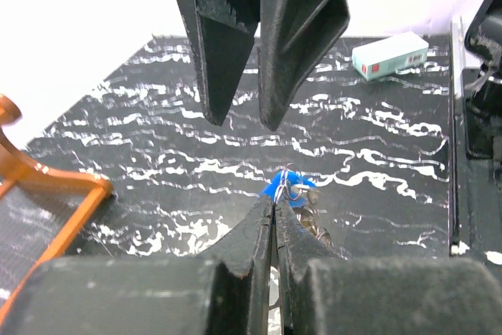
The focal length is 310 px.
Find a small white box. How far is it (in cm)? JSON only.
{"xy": [396, 53], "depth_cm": 51.5}
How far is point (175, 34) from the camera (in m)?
0.805
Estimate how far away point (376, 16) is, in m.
0.645
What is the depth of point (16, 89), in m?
0.559
